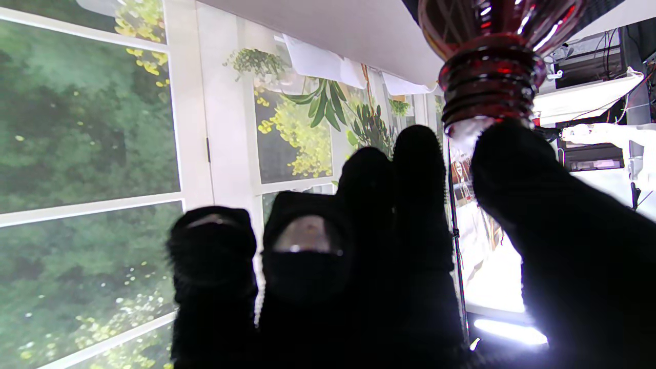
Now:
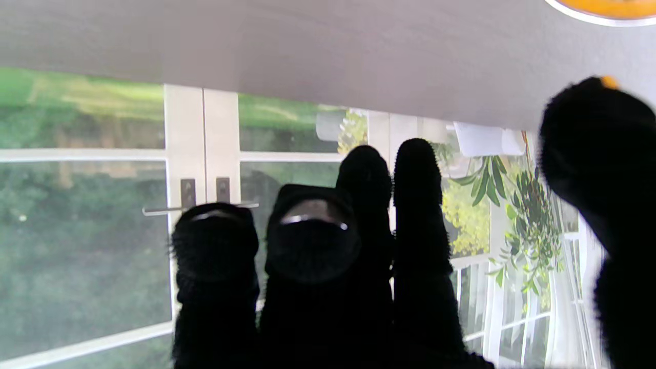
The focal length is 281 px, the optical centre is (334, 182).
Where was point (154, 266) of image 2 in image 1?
out of view
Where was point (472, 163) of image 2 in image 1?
[307, 82]
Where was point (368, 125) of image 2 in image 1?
[165, 10]
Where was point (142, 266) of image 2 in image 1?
out of view
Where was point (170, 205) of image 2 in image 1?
out of view
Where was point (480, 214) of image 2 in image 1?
[320, 136]
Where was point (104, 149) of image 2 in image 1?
out of view
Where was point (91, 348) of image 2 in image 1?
out of view
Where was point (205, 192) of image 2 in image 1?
out of view
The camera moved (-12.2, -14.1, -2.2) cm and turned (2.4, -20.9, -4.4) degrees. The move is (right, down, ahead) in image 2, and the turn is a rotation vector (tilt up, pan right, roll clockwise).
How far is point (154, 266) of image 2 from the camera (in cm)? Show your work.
Match in image 1: out of view, so can't triangulate
Depth by eye: about 33.6 cm
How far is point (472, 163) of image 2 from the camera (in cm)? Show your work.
Match in image 1: (307, 82)
Lens distortion: small
With the camera's turn undone = (307, 82) rotated by (-2.4, 20.9, 4.4) degrees = (419, 94)
Disparity in y = 94 - 163 = -69 px
Pixels from centre = 94 - 182 = -88 px
Depth = (focal length * move down - pixels from centre * move ahead) / disparity = (281 * (-14.1) - (-88) * (-2.2)) / (-69) = (-3962.1 - 193.6) / (-69) = -4155.7 / (-69) = 60.2 cm
